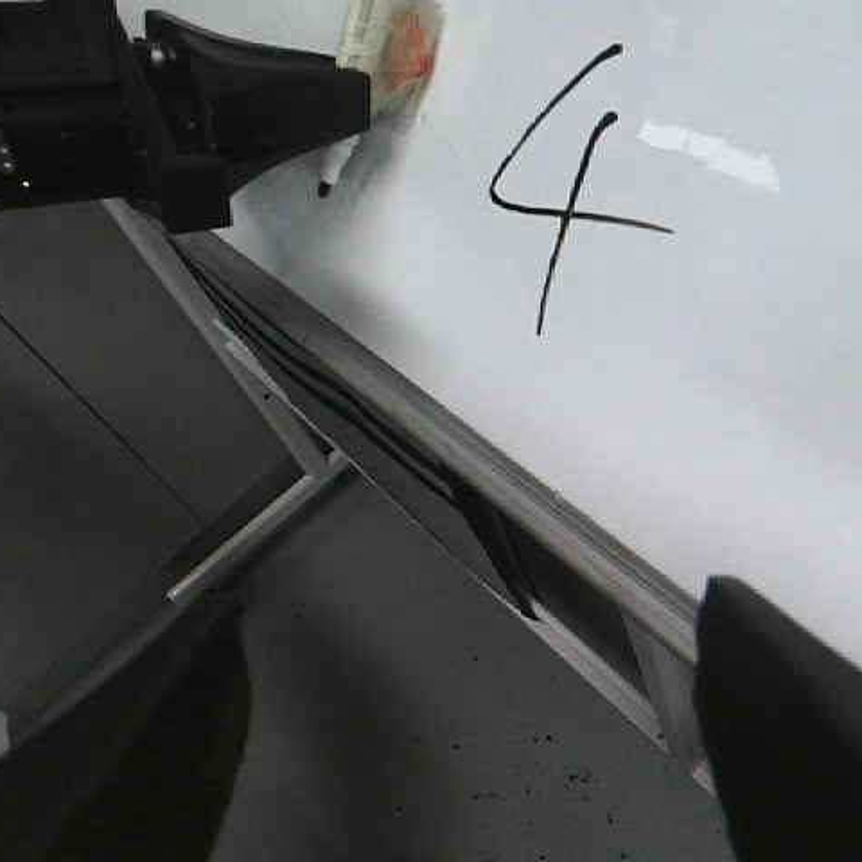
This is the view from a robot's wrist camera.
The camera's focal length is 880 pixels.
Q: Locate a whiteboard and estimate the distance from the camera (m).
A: <823, 360>, 0.238 metres
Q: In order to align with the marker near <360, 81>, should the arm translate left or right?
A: left
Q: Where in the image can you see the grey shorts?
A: grey shorts not visible
